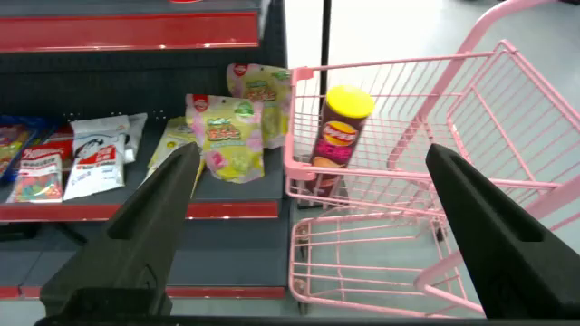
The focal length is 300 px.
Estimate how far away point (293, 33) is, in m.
2.257
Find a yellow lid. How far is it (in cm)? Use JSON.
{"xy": [349, 100], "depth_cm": 43.0}
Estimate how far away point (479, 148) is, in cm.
144.1
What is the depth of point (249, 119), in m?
0.610
